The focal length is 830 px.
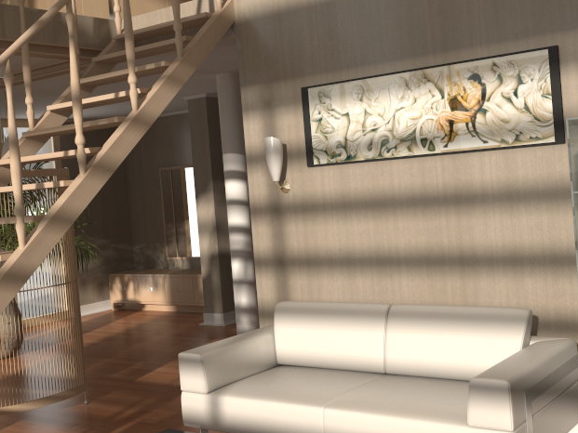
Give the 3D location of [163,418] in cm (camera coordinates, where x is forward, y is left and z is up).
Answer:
(519, 79, -127)

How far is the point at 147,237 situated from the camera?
10.6 m

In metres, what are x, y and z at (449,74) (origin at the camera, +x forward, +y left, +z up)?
(4.51, -0.86, 0.77)

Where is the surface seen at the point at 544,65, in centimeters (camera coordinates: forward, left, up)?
(422, -128, 76)

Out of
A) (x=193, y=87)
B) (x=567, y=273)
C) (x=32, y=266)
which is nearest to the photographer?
(x=32, y=266)

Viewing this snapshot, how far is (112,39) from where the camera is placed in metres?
5.86

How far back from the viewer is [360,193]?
4.89m

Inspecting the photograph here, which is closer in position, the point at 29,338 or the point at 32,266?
the point at 32,266

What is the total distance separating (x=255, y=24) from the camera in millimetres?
5229

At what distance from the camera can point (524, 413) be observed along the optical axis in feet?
11.2

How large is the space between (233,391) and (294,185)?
4.87ft

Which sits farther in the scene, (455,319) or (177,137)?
(177,137)

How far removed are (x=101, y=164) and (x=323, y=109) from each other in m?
1.41

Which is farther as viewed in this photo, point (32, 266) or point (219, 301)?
point (219, 301)

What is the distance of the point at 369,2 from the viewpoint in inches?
187

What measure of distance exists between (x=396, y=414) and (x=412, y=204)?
1438mm

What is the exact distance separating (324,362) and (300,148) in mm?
1359

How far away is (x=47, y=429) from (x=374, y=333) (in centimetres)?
221

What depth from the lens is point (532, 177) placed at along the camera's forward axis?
4.32 metres

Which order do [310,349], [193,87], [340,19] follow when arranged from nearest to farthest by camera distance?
[310,349], [340,19], [193,87]

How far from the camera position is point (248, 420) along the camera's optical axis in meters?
4.07

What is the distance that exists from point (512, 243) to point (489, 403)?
126cm

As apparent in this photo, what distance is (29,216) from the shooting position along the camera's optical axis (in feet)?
13.3
